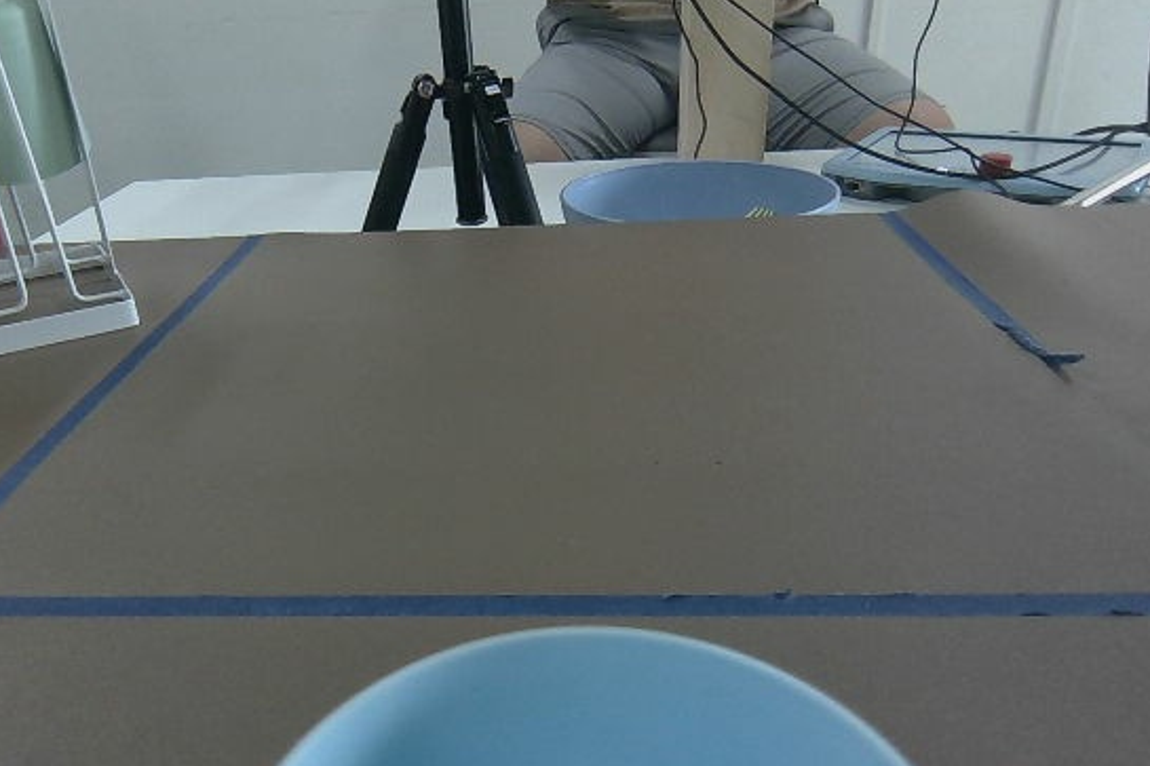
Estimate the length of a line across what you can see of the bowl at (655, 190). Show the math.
Real size ≈ 19.7 cm
Edges: (561, 194), (835, 184)
Size in pixels = √((835 - 561)² + (194 - 184)²) = 274 px
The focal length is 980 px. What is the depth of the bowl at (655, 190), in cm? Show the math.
Distance from the camera = focal length · real size / size in pixels = 980 · 19.7 / 274 = 70.5 cm
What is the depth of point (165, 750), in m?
0.241
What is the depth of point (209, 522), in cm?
33.3
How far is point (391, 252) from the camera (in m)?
0.595
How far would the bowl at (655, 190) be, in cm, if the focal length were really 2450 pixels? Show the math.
Distance from the camera = focal length · real size / size in pixels = 2450 · 19.7 / 274 = 176.1 cm
